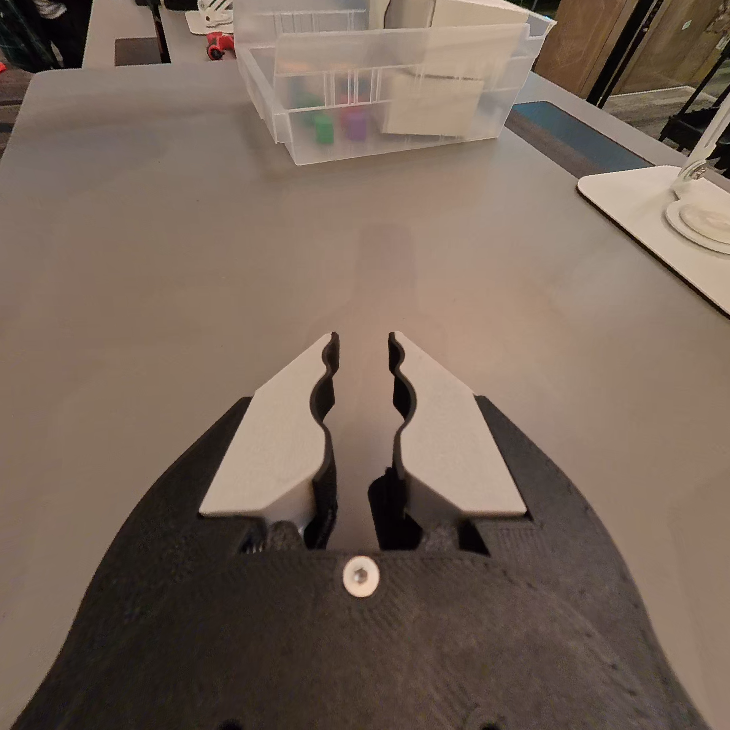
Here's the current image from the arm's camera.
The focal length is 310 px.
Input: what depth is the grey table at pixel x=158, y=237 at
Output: Estimated at 261 millimeters.
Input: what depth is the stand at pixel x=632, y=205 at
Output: Estimated at 317 millimeters.
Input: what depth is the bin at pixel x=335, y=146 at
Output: Estimated at 329 millimeters.
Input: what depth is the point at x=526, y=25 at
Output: Estimated at 293 millimeters.
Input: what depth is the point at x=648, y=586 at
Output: Estimated at 146 millimeters.
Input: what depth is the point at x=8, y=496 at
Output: Estimated at 152 millimeters.
